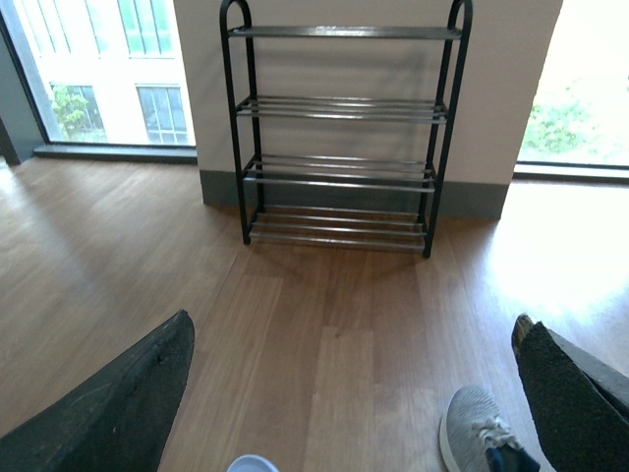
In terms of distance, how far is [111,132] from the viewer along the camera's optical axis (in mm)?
1761

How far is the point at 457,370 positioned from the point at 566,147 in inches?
47.51

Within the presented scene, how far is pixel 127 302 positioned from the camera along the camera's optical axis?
86.7cm

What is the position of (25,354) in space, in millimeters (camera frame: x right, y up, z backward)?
(-553, -216, -744)

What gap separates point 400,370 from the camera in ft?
2.30

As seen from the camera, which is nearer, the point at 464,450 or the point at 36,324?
the point at 464,450

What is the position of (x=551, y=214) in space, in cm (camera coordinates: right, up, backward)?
(69.5, 7.8, -114.1)

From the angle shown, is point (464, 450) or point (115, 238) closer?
point (464, 450)

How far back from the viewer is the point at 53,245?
3.523 feet

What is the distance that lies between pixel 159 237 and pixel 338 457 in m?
0.77

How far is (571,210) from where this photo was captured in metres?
1.16

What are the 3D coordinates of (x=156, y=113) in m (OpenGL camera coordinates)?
(-0.683, 0.555, -1.693)

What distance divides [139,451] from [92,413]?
1.8 centimetres

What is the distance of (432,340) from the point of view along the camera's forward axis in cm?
75.6

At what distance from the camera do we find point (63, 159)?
5.290 feet

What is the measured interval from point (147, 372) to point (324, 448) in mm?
586

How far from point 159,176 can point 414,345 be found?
112.3cm

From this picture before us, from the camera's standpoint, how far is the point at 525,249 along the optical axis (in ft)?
3.29

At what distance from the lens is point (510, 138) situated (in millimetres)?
1027

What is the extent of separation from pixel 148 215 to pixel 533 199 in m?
1.19

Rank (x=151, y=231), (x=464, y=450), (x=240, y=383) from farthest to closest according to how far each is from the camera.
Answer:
(x=151, y=231) > (x=240, y=383) > (x=464, y=450)

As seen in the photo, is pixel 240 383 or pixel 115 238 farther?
pixel 115 238

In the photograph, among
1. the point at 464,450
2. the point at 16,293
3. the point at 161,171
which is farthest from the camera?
the point at 161,171
